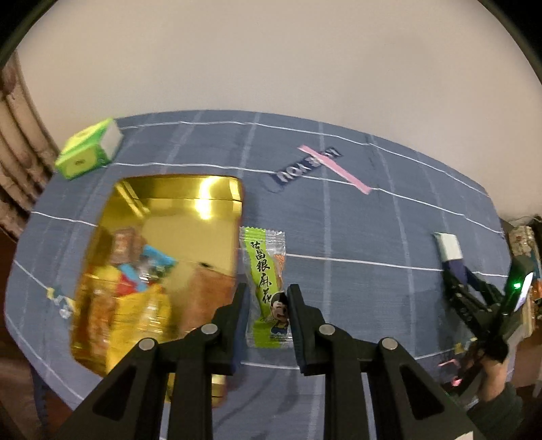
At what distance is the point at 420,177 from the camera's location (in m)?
0.324

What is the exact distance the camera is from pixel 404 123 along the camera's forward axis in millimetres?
324

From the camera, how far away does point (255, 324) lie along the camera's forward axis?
107mm

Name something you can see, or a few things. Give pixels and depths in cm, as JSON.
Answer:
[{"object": "half-filled gold tin", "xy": [203, 190], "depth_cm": 24.8}, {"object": "green snack packet", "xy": [266, 288], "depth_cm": 11.6}]

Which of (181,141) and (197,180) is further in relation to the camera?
(181,141)

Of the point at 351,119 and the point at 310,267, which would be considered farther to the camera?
the point at 351,119

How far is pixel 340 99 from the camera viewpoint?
12.71 inches

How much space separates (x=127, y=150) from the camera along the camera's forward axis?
0.314 metres

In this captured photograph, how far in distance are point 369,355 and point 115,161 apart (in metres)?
0.445

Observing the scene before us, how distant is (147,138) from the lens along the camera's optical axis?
1.083 ft

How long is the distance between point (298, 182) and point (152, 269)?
222 mm

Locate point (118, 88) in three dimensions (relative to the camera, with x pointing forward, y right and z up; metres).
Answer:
(0.310, -0.359, 0.350)

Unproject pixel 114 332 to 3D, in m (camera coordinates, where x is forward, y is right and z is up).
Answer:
(0.129, -0.132, -0.085)

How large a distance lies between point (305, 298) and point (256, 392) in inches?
4.53

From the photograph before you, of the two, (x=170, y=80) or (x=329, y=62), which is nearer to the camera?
(x=329, y=62)

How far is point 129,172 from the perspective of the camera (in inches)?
11.29

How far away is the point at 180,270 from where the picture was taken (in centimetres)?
21.9

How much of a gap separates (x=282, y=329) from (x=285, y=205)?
0.187 meters
